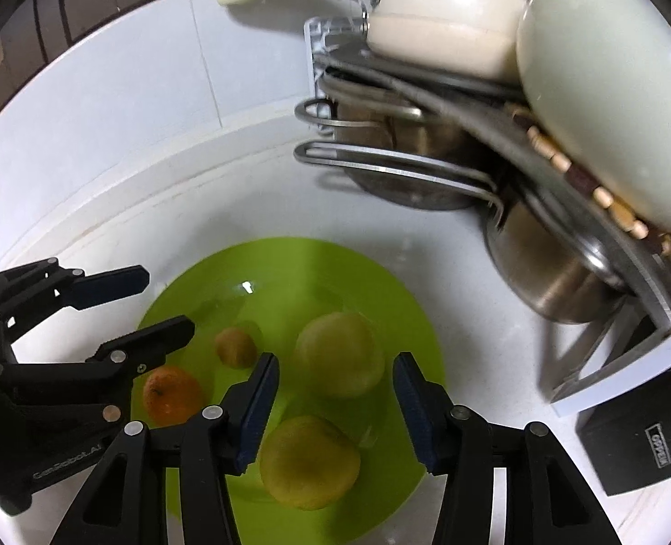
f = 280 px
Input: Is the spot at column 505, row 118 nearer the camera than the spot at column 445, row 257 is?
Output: yep
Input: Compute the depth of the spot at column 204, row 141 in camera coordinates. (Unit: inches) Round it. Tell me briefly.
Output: 12 inches from the camera.
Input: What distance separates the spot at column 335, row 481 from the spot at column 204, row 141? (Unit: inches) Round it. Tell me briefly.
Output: Straight line: 14 inches.
